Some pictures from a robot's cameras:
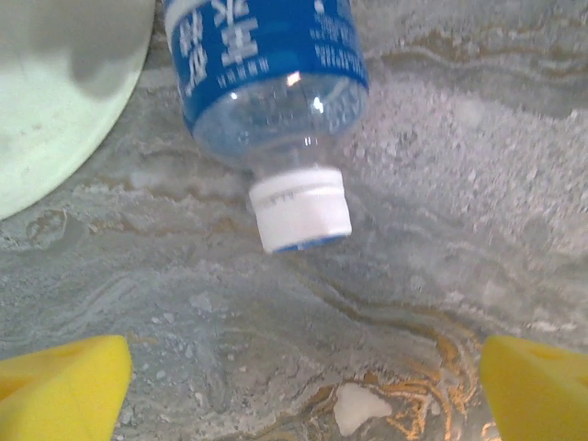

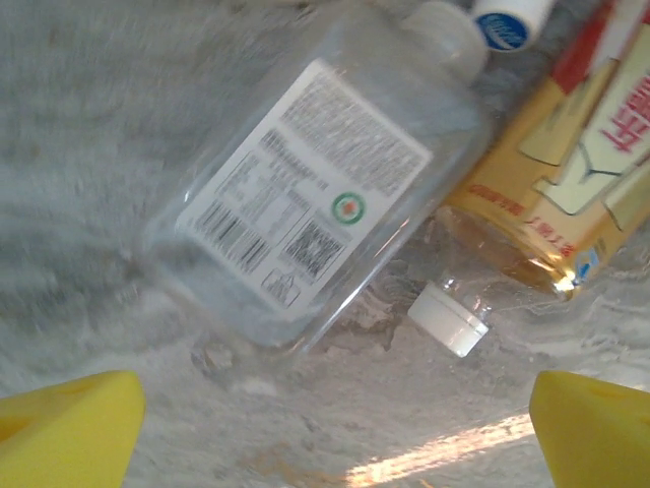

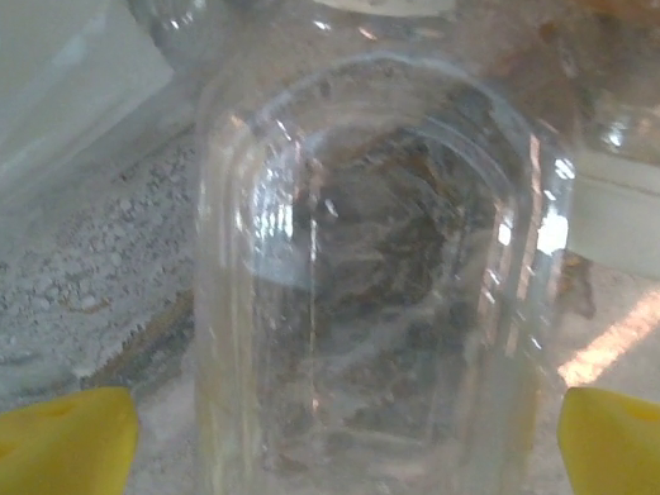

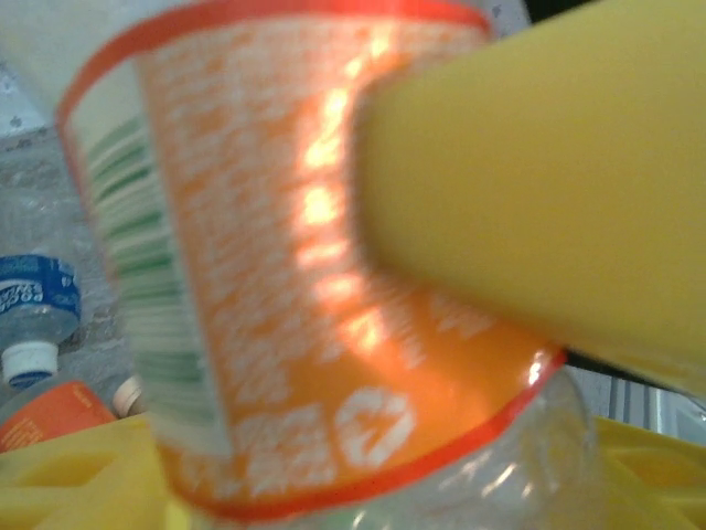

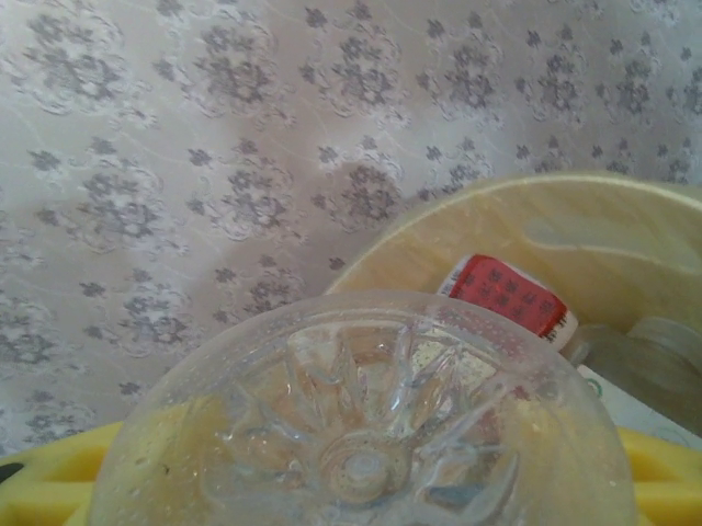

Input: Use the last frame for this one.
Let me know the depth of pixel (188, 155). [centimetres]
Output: ~27.8 cm.
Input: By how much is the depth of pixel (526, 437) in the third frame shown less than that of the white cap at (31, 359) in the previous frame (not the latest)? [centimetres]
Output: 15.8 cm.
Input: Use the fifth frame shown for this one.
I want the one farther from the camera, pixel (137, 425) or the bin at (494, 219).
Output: The bin at (494, 219).
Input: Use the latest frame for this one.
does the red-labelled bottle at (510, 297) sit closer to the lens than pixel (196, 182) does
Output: Yes.
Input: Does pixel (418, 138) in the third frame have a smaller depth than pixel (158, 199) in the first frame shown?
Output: Yes.
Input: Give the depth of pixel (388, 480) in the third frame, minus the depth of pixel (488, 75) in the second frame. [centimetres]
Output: -6.3 cm.
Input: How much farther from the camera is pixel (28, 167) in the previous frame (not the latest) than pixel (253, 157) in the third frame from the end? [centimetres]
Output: 31.7 cm.
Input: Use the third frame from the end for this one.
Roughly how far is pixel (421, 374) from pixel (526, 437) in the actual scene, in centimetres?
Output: ~3.2 cm.
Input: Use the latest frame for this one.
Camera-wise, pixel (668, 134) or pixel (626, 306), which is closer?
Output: Pixel (626, 306).
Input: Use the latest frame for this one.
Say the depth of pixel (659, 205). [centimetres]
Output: ~16.2 cm.
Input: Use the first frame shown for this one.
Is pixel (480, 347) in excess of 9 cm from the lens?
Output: Yes.
